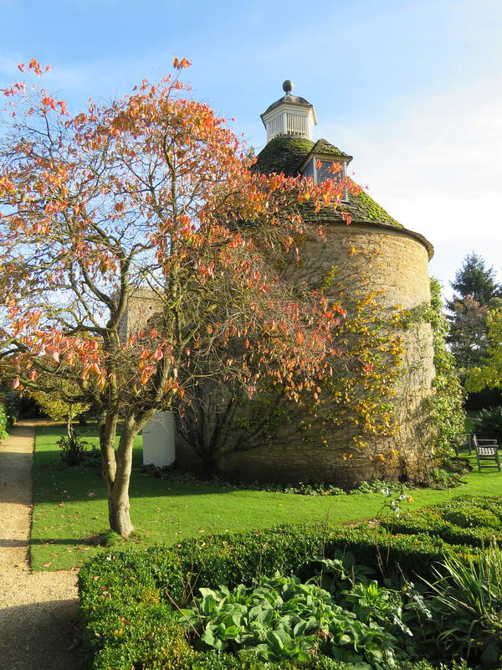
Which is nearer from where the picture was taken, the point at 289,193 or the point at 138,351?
the point at 138,351

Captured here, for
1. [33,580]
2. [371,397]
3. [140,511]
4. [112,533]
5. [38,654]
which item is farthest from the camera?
[371,397]

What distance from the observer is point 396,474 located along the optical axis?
1080 centimetres

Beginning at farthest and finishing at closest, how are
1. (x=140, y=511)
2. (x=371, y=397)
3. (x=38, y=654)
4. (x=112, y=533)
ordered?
1. (x=371, y=397)
2. (x=140, y=511)
3. (x=112, y=533)
4. (x=38, y=654)

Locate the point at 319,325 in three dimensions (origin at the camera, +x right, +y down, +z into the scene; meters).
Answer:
(1.28, -0.18, 8.24)

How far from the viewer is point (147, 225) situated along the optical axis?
6875mm

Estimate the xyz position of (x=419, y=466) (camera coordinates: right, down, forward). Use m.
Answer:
(4.30, 3.36, 11.18)

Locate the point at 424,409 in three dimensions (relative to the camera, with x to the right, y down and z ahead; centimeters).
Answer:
(456, 194, 1150)

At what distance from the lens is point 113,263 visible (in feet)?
19.8

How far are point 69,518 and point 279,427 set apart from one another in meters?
4.99

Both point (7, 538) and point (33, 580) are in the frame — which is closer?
point (33, 580)

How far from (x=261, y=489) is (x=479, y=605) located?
23.1 feet

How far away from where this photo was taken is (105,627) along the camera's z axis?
3.54 m

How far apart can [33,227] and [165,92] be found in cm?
294

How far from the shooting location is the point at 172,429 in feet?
43.6

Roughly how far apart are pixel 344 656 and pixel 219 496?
6.54 meters

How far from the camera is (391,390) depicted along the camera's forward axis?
1085 centimetres

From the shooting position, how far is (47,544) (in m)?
7.14

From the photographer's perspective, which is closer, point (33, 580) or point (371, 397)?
point (33, 580)

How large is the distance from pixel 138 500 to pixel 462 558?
22.9ft

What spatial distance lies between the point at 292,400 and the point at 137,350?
5.40 meters

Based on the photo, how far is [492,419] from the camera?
55.7 ft

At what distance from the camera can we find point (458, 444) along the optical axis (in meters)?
13.0
